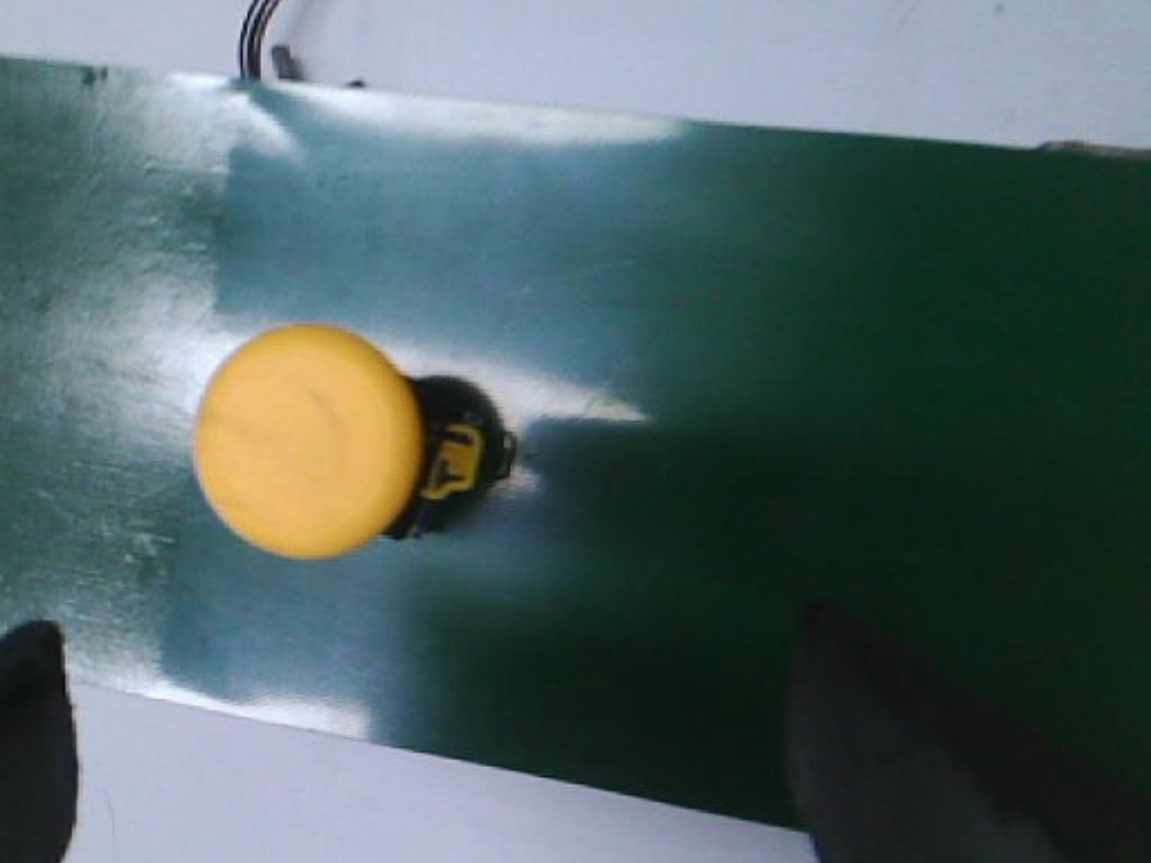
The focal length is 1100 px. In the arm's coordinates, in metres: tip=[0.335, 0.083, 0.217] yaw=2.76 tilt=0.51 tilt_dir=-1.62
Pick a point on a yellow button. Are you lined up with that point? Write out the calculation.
Yellow button: at (309, 421)
Where the gripper would land: (554, 613)
Gap right in the image ≈ -0.024 m
Gap up in the image ≈ 0.033 m
Image right, in the arm's axes = (cos(yaw), sin(yaw)) = (cos(2.76), sin(2.76)) = (-0.928, 0.372)
Image up, in the arm's axes = (-sin(yaw), cos(yaw)) = (-0.372, -0.928)
Move = gap right × image right + gap up × image up = -0.024 × (-0.928, 0.372) + 0.033 × (-0.372, -0.928) = (0.010, -0.040) m
Goal = tip + move = (0.335, 0.083) + (0.010, -0.040) = (0.345, 0.043) m
Distance to move = √(0.010² + (-0.040)²) = 0.041 m
Lined up (within 0.02 m)? 0.041 ≥ 0.02, so no
